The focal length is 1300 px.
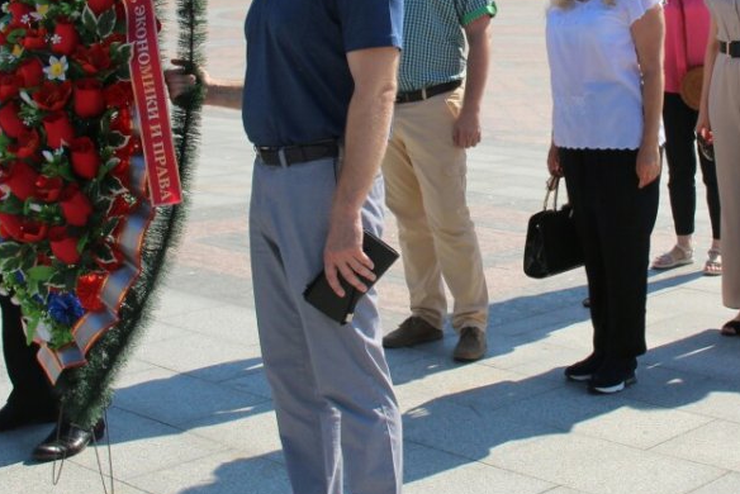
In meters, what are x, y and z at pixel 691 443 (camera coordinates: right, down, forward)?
(1.09, 0.67, 4.37)

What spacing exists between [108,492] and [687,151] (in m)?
4.18

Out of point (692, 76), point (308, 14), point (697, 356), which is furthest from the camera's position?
point (692, 76)

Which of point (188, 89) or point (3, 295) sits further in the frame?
point (3, 295)

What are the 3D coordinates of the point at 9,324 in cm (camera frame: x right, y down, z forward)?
(-124, 26, 470)

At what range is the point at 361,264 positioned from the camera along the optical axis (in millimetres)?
3154

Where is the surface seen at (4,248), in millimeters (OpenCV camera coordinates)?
(-1020, 0, 3785)

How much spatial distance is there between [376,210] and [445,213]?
85.2 inches

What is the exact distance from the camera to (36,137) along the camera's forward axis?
3665mm

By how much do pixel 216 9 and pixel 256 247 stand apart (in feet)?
132

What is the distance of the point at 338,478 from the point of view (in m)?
3.64

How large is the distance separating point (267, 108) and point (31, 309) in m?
1.02

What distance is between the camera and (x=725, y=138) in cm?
586

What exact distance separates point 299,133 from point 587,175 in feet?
6.73

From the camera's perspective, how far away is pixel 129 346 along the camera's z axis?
3.78 m

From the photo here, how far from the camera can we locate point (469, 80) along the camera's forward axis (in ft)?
17.6

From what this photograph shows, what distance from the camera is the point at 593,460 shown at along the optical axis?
14.0 feet

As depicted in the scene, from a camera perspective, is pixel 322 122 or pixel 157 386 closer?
pixel 322 122

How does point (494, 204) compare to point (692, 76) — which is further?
point (494, 204)

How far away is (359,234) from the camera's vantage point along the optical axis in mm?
3134

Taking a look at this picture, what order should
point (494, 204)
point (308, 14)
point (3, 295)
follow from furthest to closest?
point (494, 204) → point (3, 295) → point (308, 14)

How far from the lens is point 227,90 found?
3672 millimetres

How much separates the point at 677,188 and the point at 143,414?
352 cm
